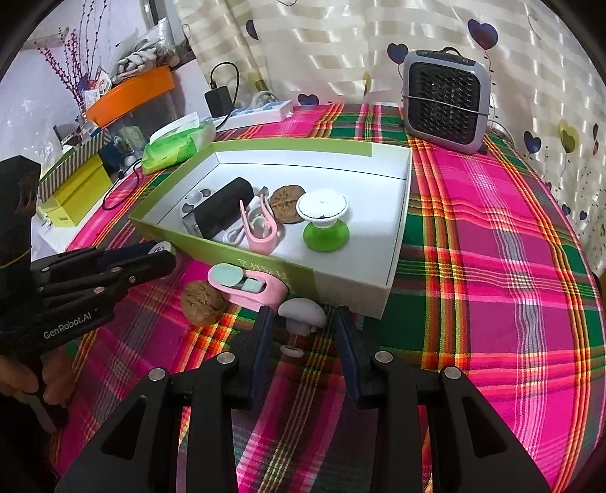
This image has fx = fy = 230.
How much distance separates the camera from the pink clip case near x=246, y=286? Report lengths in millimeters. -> About 135 mm.
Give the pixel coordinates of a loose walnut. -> x=202, y=298
